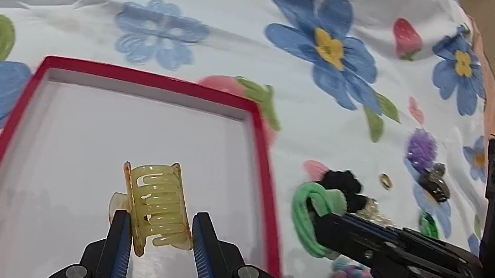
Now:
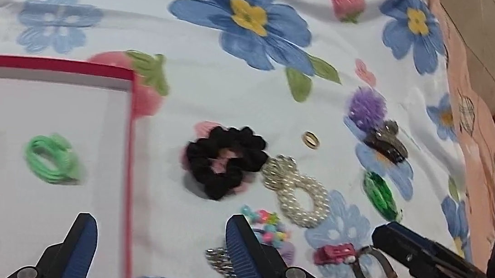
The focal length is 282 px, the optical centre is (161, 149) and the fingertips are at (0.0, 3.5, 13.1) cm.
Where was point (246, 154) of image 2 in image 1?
[351, 198]
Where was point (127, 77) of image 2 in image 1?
[248, 108]
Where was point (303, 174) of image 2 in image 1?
[382, 214]
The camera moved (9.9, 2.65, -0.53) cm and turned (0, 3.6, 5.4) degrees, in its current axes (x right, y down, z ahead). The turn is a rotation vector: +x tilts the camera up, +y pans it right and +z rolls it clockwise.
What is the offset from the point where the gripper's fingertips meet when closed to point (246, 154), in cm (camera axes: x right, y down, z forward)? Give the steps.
Match in image 1: (351, 198)
Lens distortion: too large to triangulate
Estimated depth ≈ 24.6 cm
Right of the camera ≈ 7.6 cm
Down from the camera ≈ 0.4 cm
From the fingertips = (right, down, depth) − fingertips = (7.6, 0.4, 24.6) − (0.0, 3.5, 13.1) = (7.6, -3.1, 11.5) cm
Is that point where the fingertips would close? no
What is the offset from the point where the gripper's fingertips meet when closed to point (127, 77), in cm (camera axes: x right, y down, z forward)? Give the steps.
Match in image 1: (248, 108)
Lens distortion: small
With the camera's turn undone = (248, 108) rotated by (0, -3.6, -5.4) degrees = (225, 102)
Disparity in x = 225 − 127 = 98 px
Pixels from centre = 225 − 161 = 64 px
Depth = (focal length × move right − pixels from centre × move ahead) / disparity = (282 × 9.9 − 64 × (-0.53)) / 98 = (2791.8 − (-33.92)) / 98 = 2825.72 / 98 = 28.8 cm
Right of the camera = (x − centre x) × depth / focal length = (127 − 161) × 28.8 / 282 = -3.5 cm
Down from the camera = (y − centre y) × depth / focal length = (77 − 149) × 28.8 / 282 = -7.4 cm
From the fingertips = (right, down, depth) − fingertips = (-3.5, -7.4, 28.8) − (0.0, 3.5, 13.1) = (-3.5, -10.9, 15.7) cm
Is that point where the fingertips would close? no
